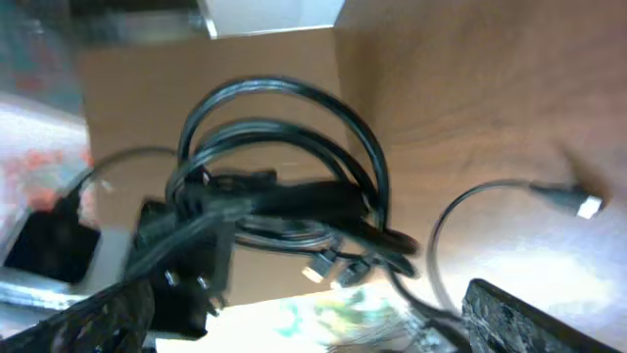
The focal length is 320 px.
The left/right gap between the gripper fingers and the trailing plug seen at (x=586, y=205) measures 239 millimetres right.
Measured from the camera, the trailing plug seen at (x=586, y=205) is 274 millimetres away.
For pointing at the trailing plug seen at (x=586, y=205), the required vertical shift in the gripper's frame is down.
